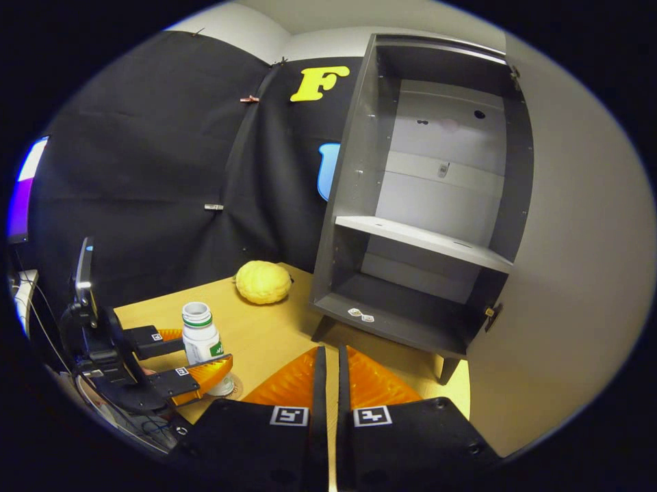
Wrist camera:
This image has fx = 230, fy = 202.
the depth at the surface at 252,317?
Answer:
55.2 cm
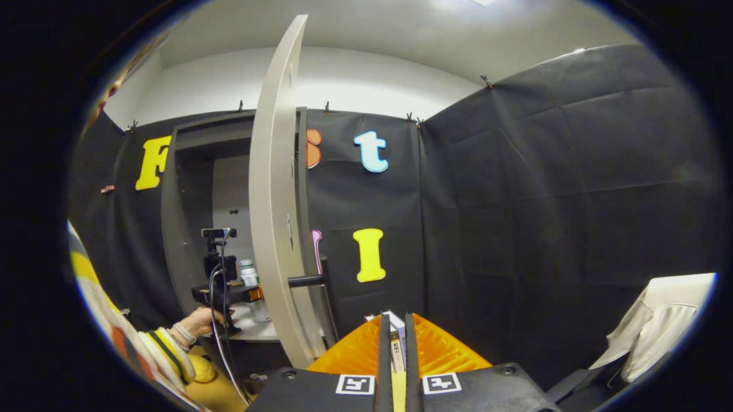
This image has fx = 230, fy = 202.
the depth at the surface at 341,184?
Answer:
114.1 cm
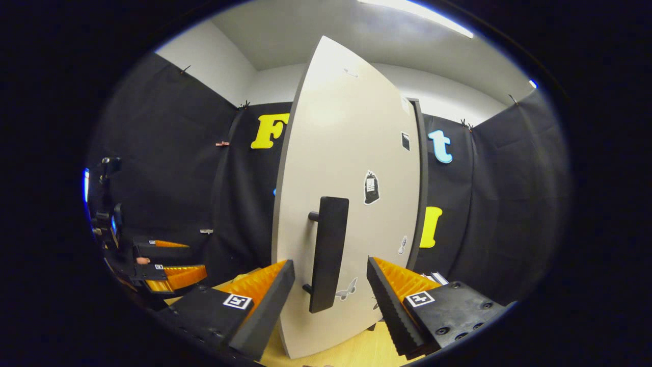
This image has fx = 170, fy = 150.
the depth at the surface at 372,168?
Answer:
24.6 cm
